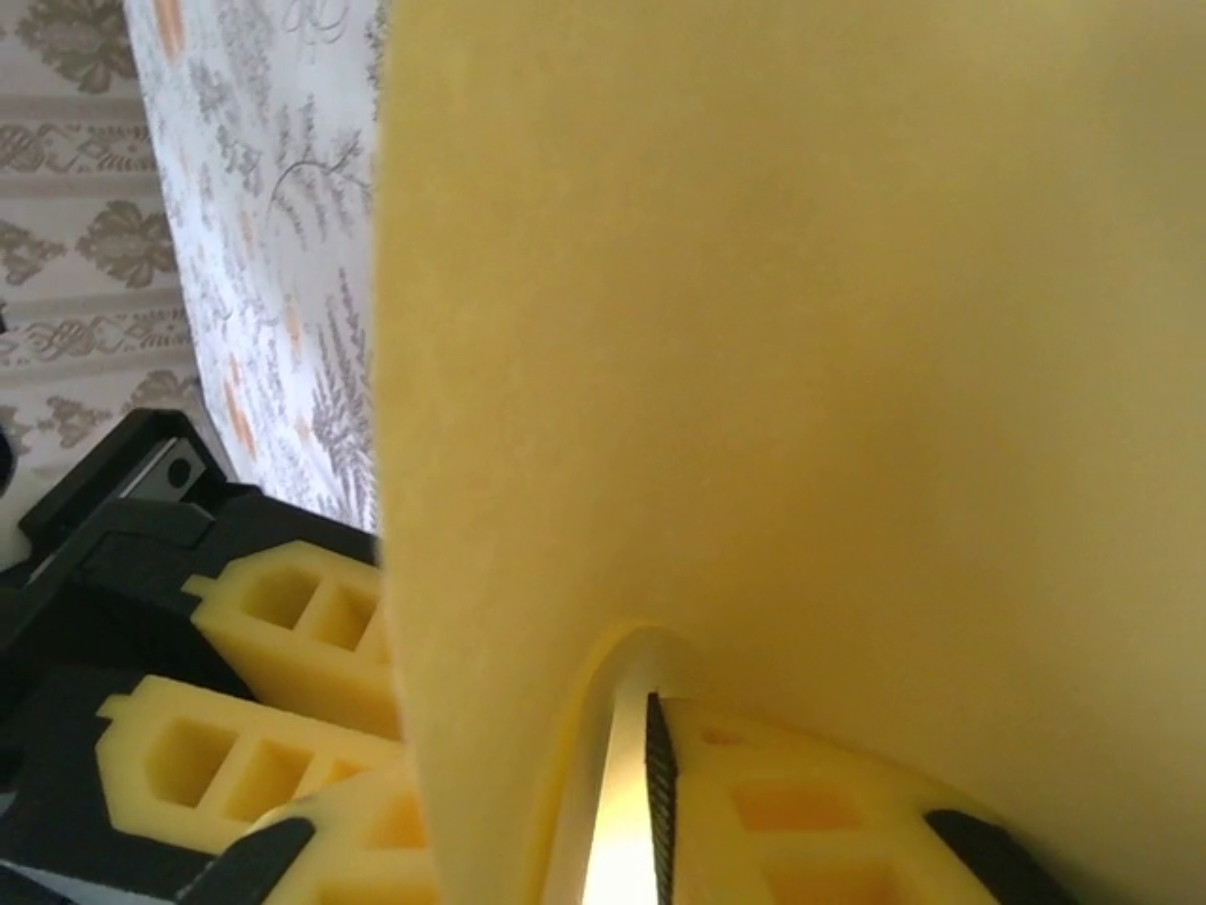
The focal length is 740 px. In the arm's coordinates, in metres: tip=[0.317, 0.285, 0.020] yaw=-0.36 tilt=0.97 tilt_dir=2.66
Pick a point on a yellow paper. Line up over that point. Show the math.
Yellow paper: at (794, 312)
Where the gripper would land: (618, 732)
Error right in the image ~ 0.018 m
Error up in the image ~ 0.054 m
Image right, in the arm's axes = (cos(yaw), sin(yaw)) = (cos(-0.36), sin(-0.36)) = (0.936, -0.352)
Image up, in the arm's axes = (-sin(yaw), cos(yaw)) = (0.352, 0.936)
Move = error right * image right + error up * image up = 0.018 * (0.936, -0.352) + 0.054 * (0.352, 0.936) = (0.036, 0.044) m
Target = tip + move = (0.317, 0.285) + (0.036, 0.044) = (0.353, 0.329) m
Length of the move = sqrt(0.036**2 + 0.044**2) = 0.057 m
Lined up already (within 0.02 m)? 0.057 >= 0.02, so no
